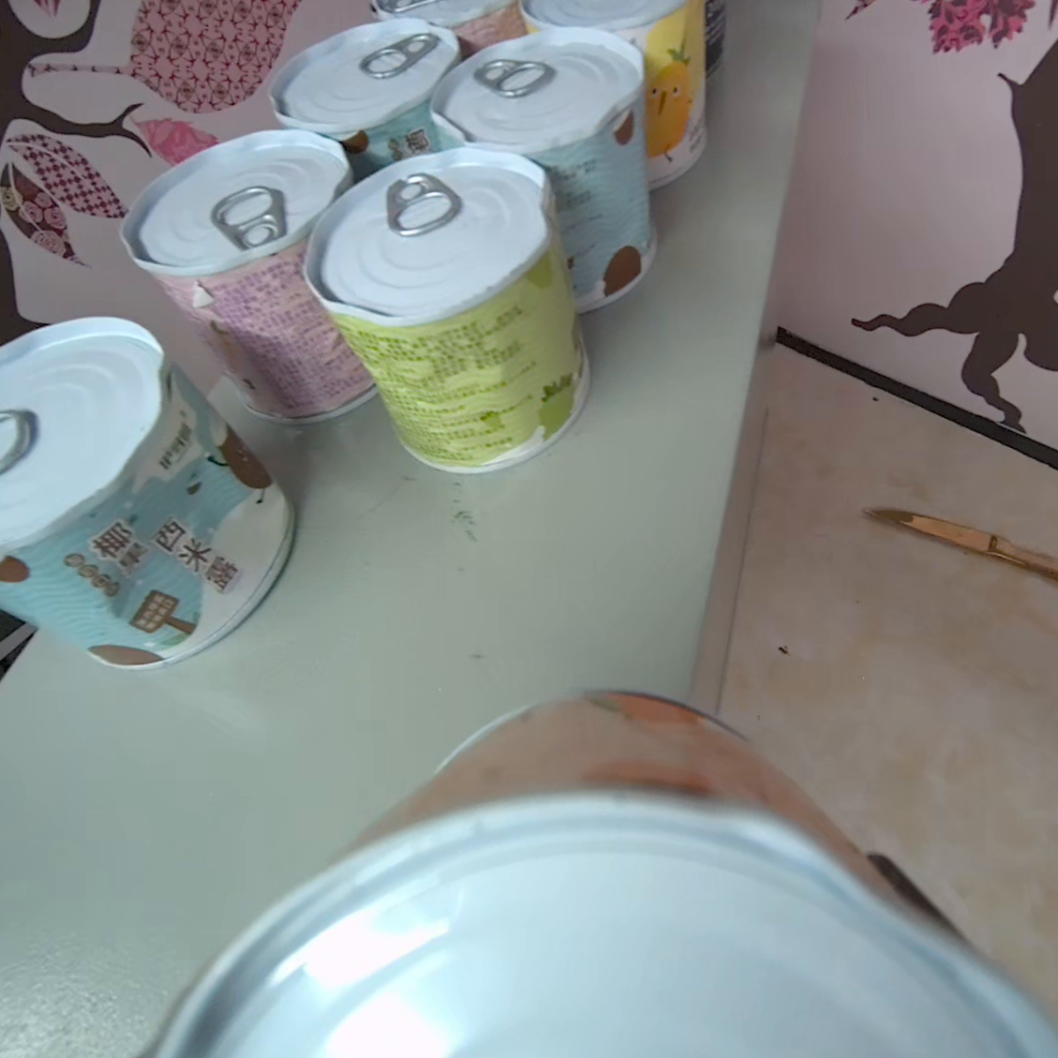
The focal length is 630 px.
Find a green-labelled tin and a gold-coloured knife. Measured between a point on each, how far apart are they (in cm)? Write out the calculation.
Green-labelled tin: at (465, 350), depth ≈ 17.4 cm
Gold-coloured knife: at (1004, 552), depth ≈ 54.4 cm
Gap in the image plane ≈ 39.2 cm
Depth gap = 54.4 − 17.4 = 37.0 cm
Straight-line distance = √(gap in the image plane² + depth gap²) = √(39.2² + 37.0²) = 53.9 cm
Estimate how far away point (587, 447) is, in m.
0.213
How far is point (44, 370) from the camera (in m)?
0.175
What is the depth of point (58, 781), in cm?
17.6
